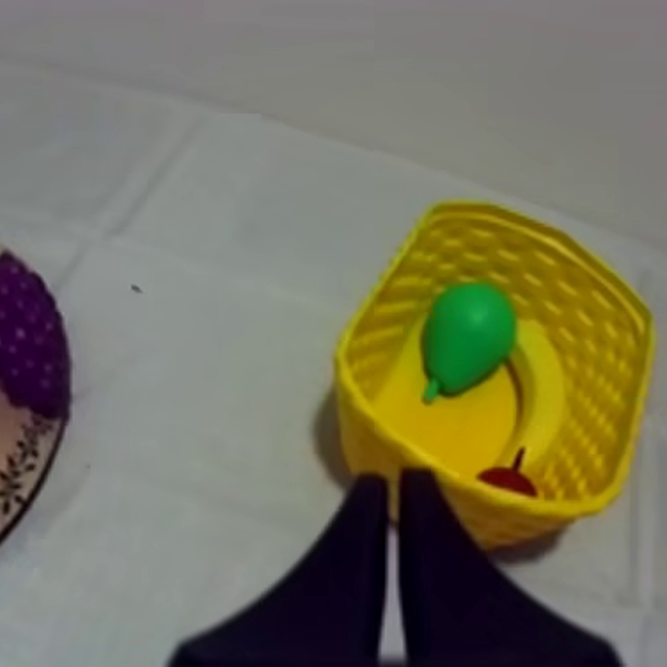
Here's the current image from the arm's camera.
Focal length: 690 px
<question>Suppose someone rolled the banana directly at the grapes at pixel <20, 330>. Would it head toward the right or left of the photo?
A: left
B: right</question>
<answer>A</answer>
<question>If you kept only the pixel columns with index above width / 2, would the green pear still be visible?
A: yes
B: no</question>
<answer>A</answer>
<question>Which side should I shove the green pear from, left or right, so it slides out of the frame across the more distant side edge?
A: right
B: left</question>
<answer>A</answer>
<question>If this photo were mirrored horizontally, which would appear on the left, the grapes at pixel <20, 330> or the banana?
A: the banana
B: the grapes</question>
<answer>A</answer>
